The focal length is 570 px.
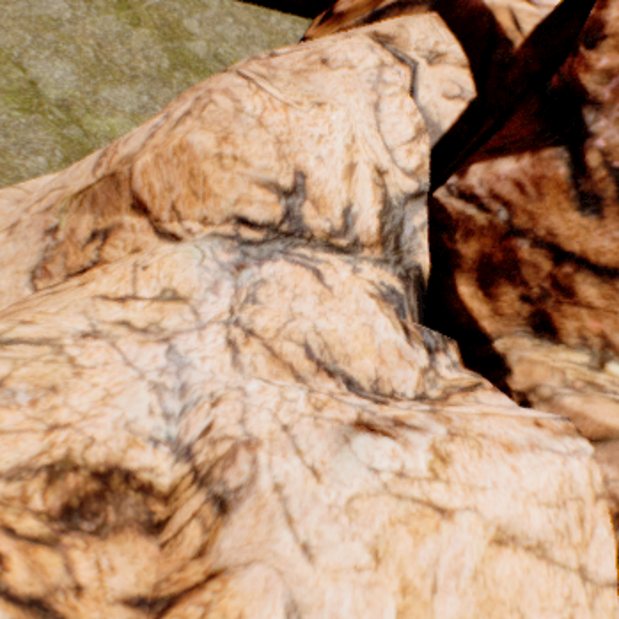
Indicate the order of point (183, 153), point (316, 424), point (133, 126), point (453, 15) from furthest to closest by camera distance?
point (133, 126)
point (453, 15)
point (183, 153)
point (316, 424)

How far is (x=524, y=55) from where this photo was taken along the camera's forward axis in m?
7.99

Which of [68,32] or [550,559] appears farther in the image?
[68,32]

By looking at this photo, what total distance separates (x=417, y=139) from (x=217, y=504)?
5.39 meters

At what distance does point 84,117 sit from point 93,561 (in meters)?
8.43

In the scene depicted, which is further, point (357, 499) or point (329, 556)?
point (357, 499)

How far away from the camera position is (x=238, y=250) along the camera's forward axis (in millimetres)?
6323

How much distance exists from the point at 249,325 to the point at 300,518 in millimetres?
2169

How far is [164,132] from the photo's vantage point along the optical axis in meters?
6.99

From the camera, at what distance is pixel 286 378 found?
17.7 ft

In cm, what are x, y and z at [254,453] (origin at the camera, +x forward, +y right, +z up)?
(441, -40, -105)

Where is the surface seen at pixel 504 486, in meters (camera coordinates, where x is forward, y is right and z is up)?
(4.50, 1.54, -1.36)

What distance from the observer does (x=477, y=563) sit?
4.07 meters

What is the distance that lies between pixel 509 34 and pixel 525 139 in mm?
2702

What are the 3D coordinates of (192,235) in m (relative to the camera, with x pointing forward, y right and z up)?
(6.60, -1.34, 0.89)

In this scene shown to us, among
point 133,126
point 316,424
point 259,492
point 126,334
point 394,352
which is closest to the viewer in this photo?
point 259,492

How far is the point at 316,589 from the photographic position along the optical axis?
3744 mm

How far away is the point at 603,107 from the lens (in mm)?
5700

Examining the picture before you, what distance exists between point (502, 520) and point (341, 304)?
8.94 ft

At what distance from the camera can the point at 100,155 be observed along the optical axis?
7.73 meters

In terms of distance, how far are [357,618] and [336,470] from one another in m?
1.00

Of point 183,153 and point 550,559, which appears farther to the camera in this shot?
point 183,153

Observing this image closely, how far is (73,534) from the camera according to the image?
3763mm
